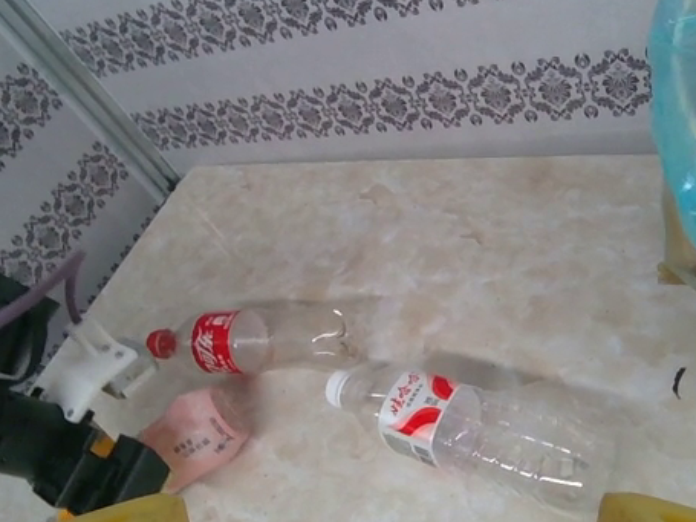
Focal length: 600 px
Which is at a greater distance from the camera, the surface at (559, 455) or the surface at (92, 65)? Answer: The surface at (92, 65)
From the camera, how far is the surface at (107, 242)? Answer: 36.4 inches
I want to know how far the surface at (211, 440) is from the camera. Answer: 20.1 inches
